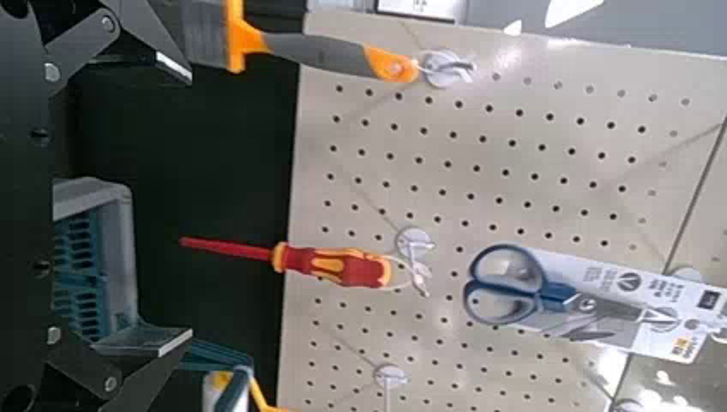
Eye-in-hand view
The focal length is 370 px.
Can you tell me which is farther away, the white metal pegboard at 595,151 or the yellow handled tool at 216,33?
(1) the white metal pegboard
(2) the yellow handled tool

(1)

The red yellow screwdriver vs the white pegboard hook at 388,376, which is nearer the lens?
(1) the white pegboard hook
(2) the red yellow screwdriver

(2)

